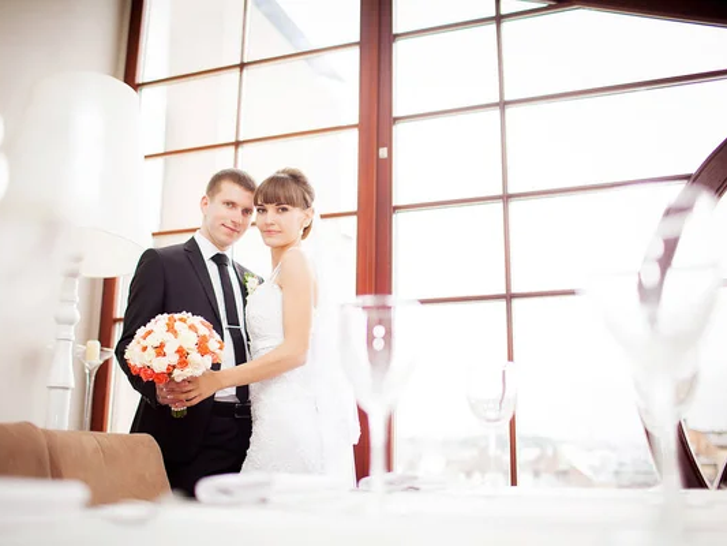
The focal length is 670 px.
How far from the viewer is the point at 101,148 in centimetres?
241

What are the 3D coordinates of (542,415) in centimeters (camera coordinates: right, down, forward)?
(68, 54, 256)

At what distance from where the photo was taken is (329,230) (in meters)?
2.97

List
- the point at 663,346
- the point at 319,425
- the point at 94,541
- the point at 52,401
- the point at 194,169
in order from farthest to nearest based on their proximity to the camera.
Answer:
the point at 194,169 > the point at 52,401 > the point at 319,425 > the point at 663,346 > the point at 94,541

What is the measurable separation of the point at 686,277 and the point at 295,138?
279 centimetres

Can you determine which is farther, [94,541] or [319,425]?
[319,425]

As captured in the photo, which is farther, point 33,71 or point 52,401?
point 33,71

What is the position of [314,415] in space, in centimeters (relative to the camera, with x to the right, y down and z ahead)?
(-14, 40, 187)

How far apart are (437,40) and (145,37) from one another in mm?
1698

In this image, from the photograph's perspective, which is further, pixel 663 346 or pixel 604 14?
pixel 604 14

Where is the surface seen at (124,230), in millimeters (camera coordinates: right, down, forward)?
(-854, -154, 2368)

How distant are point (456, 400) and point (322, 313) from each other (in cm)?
89

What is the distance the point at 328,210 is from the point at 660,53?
151 centimetres

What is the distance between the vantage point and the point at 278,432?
1.82 m

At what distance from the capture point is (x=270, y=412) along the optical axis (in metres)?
1.84

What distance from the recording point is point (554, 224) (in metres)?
2.70

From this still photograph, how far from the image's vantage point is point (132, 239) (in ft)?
7.88

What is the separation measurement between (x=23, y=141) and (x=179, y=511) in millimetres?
2122

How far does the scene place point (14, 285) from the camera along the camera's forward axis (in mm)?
691

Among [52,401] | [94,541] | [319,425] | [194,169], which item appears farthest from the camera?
[194,169]

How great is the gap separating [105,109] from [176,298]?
895mm

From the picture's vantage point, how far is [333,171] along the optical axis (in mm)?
3083

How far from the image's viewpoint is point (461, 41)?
3030mm
